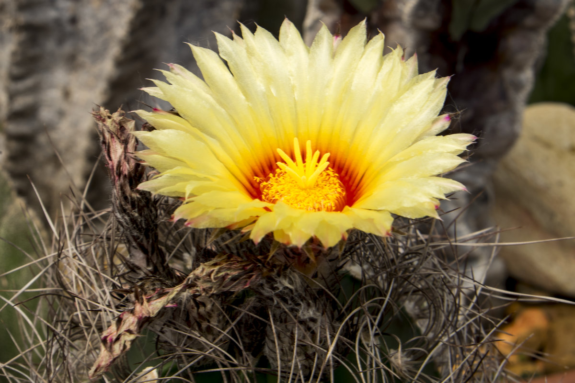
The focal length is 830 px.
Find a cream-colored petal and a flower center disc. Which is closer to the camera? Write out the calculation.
Cream-colored petal: pixel (406, 193), depth ≈ 16.5 cm
Flower center disc: pixel (304, 182), depth ≈ 18.8 cm
Compare the depths: 16.5 < 18.8
Closer: cream-colored petal
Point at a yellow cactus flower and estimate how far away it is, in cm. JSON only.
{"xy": [301, 137], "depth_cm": 19.6}
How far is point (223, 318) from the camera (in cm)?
18.7
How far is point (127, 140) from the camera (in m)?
0.178
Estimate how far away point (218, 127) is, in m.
0.182
